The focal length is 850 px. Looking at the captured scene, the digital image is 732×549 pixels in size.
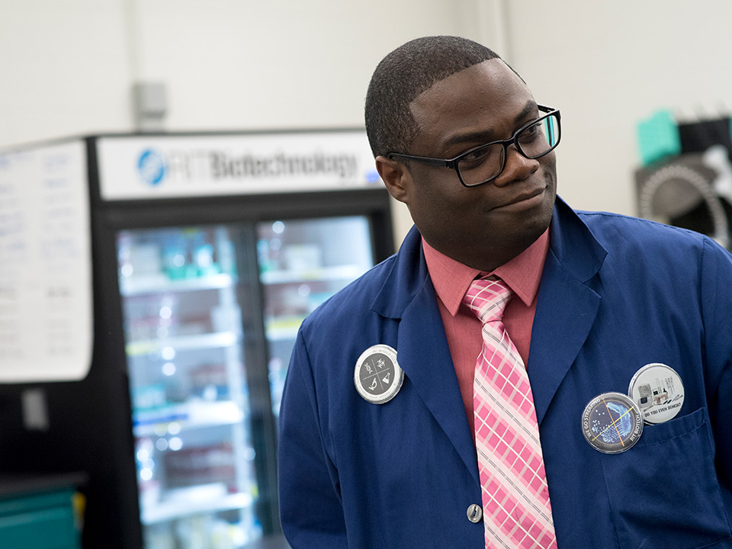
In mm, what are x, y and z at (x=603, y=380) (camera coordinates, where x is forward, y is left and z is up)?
(1076, -299, -134)

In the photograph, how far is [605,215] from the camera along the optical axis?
1.22 m

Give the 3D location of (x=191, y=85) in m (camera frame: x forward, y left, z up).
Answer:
(4.98, 1.02, 1.11)

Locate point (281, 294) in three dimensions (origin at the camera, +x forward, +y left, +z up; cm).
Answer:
(477, 47, -11)

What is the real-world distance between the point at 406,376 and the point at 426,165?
284 millimetres

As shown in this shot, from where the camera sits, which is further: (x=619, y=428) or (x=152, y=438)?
(x=152, y=438)

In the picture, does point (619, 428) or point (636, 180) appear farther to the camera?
point (636, 180)

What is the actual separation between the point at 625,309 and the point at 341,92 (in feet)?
15.0

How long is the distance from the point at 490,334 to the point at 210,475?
3.59m

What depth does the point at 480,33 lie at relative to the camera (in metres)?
5.98

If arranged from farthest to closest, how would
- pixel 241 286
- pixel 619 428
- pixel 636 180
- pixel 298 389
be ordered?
1. pixel 636 180
2. pixel 241 286
3. pixel 298 389
4. pixel 619 428

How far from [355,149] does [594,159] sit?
1.97 metres

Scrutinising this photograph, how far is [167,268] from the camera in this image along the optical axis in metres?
4.32

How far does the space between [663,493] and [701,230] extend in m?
4.00

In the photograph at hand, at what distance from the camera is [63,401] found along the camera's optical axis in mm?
3654

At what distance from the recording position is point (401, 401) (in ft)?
3.80

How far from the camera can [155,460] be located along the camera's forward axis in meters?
4.40

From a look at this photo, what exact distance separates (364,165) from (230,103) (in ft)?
4.14

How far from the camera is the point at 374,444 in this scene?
45.8 inches

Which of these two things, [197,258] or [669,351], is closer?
[669,351]

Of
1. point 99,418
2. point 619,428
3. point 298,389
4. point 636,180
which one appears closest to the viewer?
point 619,428

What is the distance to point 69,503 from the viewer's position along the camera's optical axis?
11.5ft

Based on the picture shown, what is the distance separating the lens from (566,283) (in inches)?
44.8
